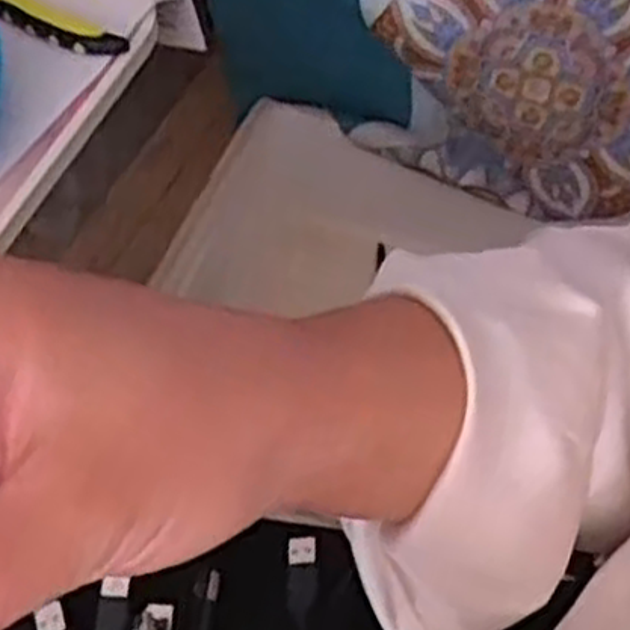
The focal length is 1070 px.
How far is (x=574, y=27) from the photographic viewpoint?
83.0cm

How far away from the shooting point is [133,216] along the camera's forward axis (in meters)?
1.193

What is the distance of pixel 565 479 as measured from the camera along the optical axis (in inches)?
12.12

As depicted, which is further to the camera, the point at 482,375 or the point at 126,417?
the point at 482,375

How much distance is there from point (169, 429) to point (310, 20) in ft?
2.601

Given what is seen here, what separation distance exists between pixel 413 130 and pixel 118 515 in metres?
0.873

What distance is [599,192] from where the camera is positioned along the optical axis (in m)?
0.917

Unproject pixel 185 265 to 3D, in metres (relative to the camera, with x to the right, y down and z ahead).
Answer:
(-0.141, -0.054, 1.170)

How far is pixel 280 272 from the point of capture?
119.0cm

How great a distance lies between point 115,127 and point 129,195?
9.3cm

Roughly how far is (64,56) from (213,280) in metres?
0.604

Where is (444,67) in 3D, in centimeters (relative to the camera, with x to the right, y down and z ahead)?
(10.9, -20.8, 88.9)

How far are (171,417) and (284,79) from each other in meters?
0.858

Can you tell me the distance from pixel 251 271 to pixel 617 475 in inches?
34.33

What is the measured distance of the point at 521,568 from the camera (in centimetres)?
31.8

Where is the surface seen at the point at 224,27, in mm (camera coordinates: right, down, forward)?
(-85, -267, 989)

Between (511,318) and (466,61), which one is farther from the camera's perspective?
(466,61)

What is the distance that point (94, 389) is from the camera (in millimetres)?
208

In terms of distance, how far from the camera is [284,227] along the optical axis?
1.132 meters

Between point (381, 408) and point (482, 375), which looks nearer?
point (381, 408)

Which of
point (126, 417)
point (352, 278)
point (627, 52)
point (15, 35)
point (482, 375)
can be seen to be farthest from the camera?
point (352, 278)

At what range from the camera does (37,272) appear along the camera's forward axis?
21.9 cm

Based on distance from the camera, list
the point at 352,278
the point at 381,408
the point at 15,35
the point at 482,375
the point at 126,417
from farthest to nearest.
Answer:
the point at 352,278
the point at 15,35
the point at 482,375
the point at 381,408
the point at 126,417
